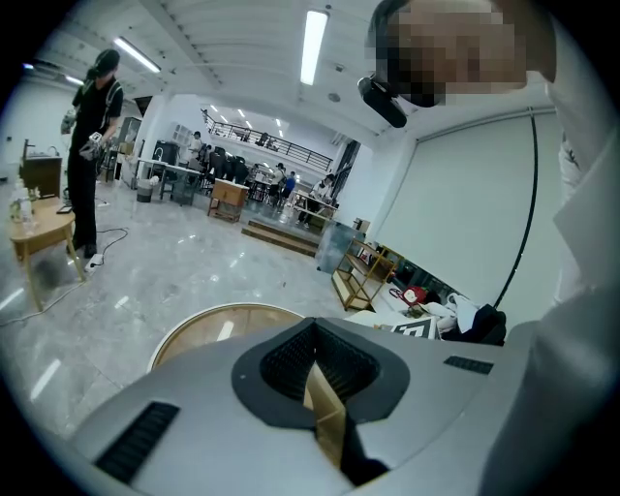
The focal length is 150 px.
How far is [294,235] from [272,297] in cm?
175.6

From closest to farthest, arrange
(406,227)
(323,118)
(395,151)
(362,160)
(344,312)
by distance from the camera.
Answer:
(344,312)
(406,227)
(395,151)
(323,118)
(362,160)

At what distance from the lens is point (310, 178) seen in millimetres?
4519

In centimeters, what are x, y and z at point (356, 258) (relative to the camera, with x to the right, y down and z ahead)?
(63.4, 14.9, 197.4)

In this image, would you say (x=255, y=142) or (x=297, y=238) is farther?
(x=255, y=142)

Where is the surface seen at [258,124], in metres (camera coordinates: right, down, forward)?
(-1.653, -3.845, 3.634)

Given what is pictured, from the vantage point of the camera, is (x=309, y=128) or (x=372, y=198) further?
(x=309, y=128)

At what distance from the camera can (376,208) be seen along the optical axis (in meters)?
2.10

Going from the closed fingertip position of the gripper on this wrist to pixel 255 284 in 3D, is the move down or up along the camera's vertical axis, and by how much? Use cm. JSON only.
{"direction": "down", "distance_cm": 30.2}

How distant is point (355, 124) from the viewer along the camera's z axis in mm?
2435

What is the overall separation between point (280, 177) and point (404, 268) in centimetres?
418.1

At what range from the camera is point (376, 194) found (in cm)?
219.5

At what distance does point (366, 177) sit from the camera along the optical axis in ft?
8.83

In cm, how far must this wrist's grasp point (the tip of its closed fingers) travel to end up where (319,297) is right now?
151.4

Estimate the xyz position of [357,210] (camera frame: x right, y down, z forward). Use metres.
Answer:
(0.881, -0.694, 2.649)

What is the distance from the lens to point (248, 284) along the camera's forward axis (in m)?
1.29

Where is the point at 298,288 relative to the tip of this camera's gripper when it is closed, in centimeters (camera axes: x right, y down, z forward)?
(-14.2, 39.3, 145.1)

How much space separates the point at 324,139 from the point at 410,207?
3.64 metres

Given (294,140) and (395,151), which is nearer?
(395,151)

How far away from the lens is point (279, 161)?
14.140ft

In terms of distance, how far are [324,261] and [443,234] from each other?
1530 mm

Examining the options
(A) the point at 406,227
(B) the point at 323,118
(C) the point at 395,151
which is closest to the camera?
(A) the point at 406,227

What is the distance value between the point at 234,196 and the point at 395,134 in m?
3.10

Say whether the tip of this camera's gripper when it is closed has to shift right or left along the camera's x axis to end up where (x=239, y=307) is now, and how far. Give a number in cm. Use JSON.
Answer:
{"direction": "left", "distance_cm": 27.2}

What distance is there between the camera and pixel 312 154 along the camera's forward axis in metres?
4.13

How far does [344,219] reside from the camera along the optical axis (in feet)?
10.29

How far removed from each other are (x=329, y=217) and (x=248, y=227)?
2.05m
